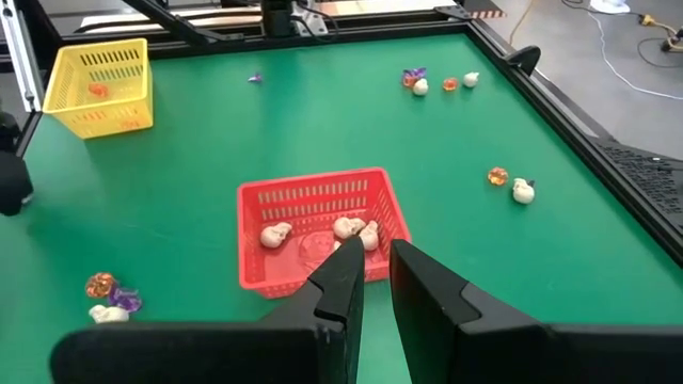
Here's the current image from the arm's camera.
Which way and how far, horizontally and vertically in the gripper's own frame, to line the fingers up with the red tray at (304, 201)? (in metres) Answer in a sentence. The in-plane displacement from the gripper axis to the red tray at (304, 201) amounts to 0.055 metres left and 0.083 metres down.
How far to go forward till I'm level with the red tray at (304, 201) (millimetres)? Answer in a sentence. Moving straight along its axis, the tool tip reaches the level of the red tray at (304, 201) after 250 millimetres.
